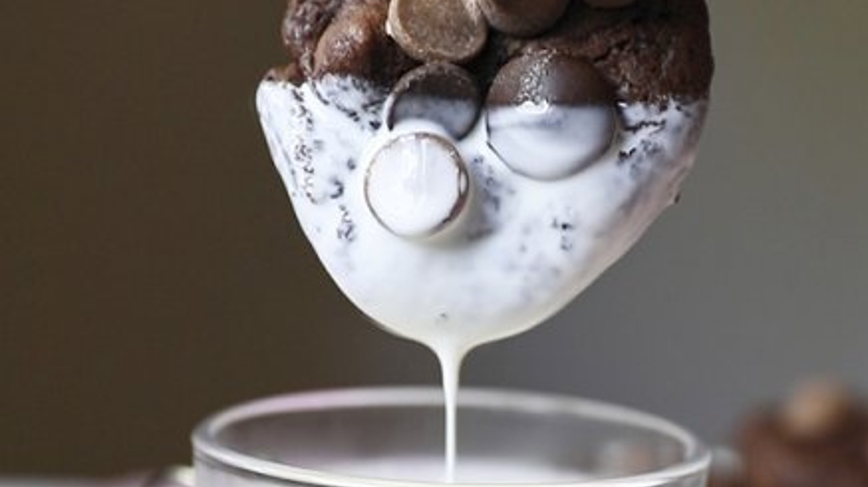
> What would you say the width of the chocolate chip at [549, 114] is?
0.7in
